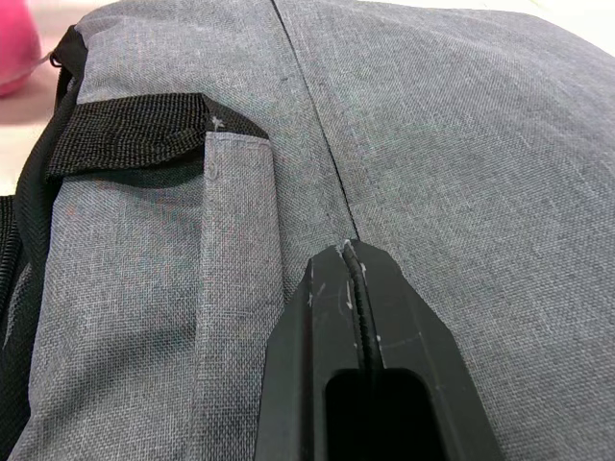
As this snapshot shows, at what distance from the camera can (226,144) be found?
0.363ft

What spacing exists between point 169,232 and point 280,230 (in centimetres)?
2.9

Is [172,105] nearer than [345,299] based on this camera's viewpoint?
No

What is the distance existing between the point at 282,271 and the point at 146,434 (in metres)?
0.044

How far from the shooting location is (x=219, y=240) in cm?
9.3

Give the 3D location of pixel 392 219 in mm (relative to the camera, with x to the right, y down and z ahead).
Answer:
(22, -2, 103)

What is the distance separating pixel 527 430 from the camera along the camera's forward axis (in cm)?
7.1

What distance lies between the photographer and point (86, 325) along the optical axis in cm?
8.3

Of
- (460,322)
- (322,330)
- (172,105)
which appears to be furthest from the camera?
(172,105)

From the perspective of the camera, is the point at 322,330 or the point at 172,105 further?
the point at 172,105

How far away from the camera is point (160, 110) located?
0.121 meters

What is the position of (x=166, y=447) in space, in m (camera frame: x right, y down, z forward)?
(-0.028, 0.042, 0.073)

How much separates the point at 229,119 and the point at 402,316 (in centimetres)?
8.2

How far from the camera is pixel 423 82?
12.7 centimetres

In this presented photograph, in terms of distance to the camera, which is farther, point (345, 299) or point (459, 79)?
point (459, 79)

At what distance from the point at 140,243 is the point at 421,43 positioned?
119 millimetres

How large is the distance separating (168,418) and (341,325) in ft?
0.137

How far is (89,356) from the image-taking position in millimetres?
79

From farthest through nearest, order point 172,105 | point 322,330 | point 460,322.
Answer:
point 172,105
point 460,322
point 322,330

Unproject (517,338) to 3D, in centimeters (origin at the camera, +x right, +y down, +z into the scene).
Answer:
(4.4, 2.4, 8.1)

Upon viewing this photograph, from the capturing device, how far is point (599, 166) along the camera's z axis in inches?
4.17

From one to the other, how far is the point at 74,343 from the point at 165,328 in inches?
0.75

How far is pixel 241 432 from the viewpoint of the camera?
0.072m
